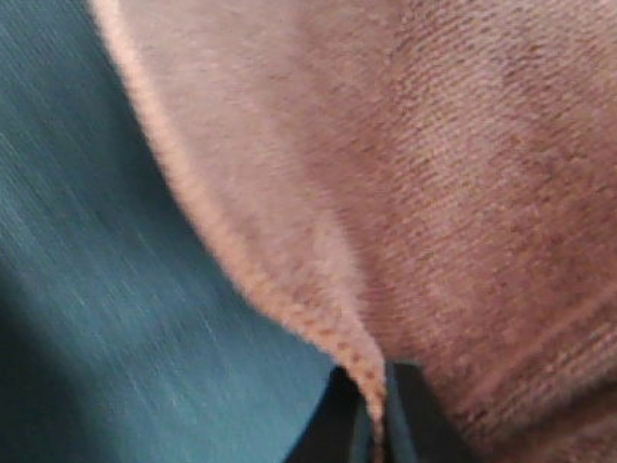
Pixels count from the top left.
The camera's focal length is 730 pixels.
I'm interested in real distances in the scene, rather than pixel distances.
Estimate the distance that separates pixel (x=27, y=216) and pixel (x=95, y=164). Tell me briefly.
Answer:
2.1 centimetres
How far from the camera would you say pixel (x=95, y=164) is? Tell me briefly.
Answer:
Approximately 17.2 centimetres.
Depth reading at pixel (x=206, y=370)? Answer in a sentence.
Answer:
It's about 18.9 centimetres away.
